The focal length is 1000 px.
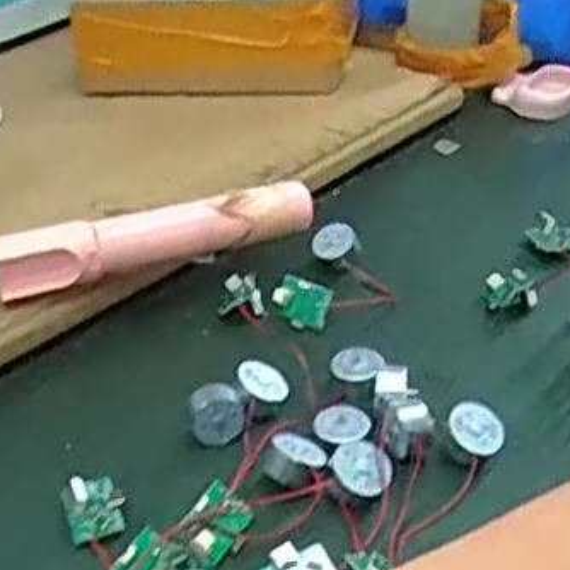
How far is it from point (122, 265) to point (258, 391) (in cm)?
10.4

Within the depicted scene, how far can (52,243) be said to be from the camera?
1.567ft

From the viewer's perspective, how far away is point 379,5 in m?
0.825

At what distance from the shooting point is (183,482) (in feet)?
1.386

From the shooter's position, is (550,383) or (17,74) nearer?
(550,383)

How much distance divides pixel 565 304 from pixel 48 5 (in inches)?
18.76

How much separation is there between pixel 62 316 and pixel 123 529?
0.443 ft

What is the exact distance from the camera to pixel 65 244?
0.480 m

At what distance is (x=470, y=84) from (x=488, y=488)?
0.384 m

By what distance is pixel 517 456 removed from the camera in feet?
1.433

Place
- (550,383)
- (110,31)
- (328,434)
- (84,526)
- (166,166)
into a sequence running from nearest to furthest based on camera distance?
(84,526)
(328,434)
(550,383)
(166,166)
(110,31)

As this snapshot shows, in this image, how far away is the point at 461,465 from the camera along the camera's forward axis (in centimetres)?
41.5

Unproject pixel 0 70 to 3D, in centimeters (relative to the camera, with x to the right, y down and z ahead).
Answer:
(-20.3, -15.3, 71.3)

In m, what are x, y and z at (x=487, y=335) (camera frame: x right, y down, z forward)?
(0.103, 0.026, 0.521)

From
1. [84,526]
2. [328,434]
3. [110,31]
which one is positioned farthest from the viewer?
[110,31]

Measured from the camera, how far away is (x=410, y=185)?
0.661m

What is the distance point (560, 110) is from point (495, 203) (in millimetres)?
111

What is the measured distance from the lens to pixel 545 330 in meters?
0.500

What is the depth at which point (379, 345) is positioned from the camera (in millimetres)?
500

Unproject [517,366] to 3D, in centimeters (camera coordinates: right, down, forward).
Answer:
(11.2, 3.9, 49.3)

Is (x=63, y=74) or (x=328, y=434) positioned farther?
(x=63, y=74)

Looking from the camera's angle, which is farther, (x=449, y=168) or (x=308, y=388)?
(x=449, y=168)

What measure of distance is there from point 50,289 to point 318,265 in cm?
14.5
